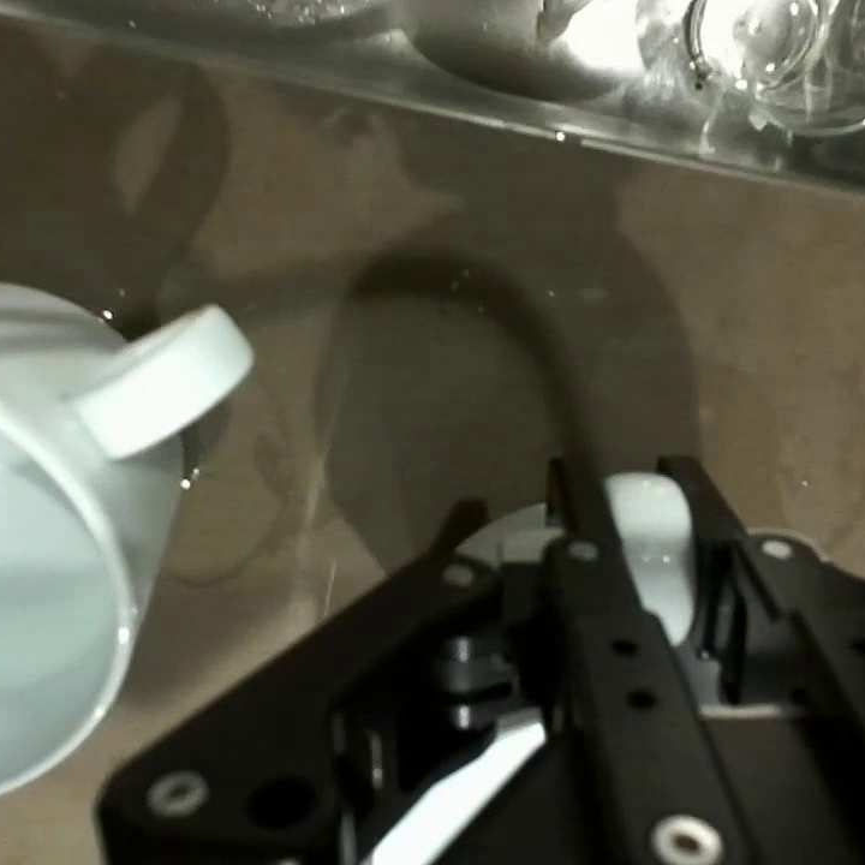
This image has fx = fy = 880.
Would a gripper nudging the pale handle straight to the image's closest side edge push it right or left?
Left.
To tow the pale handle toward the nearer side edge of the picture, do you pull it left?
Yes.
